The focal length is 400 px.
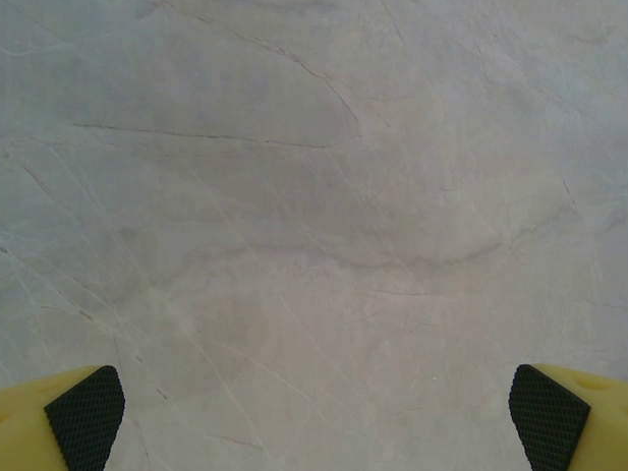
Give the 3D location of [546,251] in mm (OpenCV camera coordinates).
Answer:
(144, 10, 247)

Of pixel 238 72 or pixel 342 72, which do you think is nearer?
pixel 238 72

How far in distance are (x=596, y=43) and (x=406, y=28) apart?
0.178 m

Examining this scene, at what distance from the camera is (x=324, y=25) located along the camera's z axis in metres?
0.183

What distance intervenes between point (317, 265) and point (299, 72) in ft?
0.280

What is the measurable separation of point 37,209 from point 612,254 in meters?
0.337

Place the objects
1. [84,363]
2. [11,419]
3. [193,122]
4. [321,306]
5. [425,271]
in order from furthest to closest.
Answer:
[425,271], [321,306], [193,122], [84,363], [11,419]

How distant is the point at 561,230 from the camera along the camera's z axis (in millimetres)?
255

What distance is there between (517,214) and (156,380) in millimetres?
211

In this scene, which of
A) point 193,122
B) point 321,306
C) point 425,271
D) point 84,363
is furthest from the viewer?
point 425,271

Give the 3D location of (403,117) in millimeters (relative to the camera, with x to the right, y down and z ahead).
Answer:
(45, -59, 201)

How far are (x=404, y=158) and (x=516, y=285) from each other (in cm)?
10.5

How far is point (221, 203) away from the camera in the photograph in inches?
6.21

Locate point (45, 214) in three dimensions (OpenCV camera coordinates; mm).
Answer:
(-89, -7, 131)

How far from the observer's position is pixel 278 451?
0.534ft

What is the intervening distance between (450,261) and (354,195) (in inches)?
2.63

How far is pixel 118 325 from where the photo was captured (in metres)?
0.139

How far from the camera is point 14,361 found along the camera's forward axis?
0.411ft

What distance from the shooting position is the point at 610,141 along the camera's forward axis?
0.938 feet

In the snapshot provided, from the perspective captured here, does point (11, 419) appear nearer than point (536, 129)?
Yes

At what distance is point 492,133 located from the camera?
0.230 meters

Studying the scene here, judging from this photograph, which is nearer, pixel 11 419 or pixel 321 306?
pixel 11 419

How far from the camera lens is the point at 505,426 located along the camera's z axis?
0.223 metres
